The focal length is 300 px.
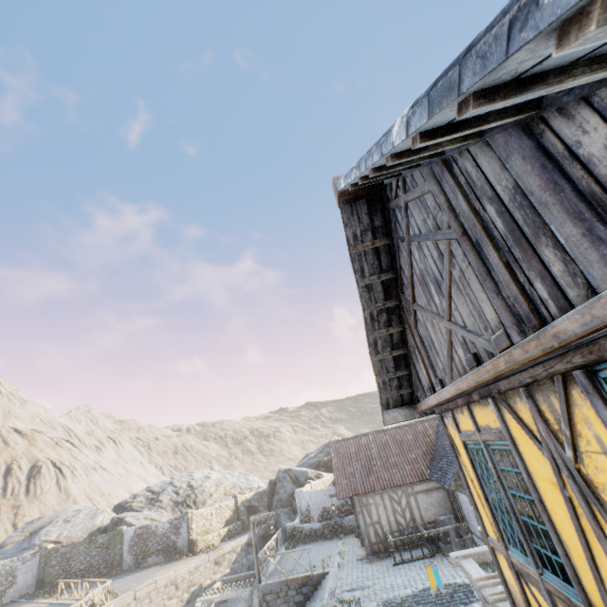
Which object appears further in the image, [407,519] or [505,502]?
[407,519]

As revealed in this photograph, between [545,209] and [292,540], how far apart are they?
27.8 meters

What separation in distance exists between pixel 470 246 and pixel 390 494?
62.9 feet

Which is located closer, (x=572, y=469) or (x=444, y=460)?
(x=572, y=469)

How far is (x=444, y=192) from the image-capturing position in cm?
263

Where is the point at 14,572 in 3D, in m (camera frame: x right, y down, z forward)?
(-24.26, 22.59, 25.50)

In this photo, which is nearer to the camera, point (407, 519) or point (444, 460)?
point (444, 460)

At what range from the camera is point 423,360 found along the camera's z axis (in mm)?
4547

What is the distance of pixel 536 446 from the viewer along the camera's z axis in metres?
2.66

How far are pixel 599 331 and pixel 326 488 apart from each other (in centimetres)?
2633

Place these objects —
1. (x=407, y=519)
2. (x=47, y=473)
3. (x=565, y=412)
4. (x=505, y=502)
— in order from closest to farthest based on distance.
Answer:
(x=565, y=412) → (x=505, y=502) → (x=407, y=519) → (x=47, y=473)

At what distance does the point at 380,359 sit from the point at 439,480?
44.2ft

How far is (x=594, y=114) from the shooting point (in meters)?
1.25

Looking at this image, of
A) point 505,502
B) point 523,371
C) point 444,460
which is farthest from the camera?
point 444,460

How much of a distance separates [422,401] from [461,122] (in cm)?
460

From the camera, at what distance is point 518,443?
3.00 meters

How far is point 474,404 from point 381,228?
2.66m

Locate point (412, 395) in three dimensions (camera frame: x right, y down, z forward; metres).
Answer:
(2.08, 1.77, 5.82)

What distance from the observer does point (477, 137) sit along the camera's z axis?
1901mm

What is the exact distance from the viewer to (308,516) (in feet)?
76.4

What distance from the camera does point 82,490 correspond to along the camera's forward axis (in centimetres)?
5238

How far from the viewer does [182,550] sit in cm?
2655

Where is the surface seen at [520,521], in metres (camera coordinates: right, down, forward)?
(2.42, 2.43, 3.39)
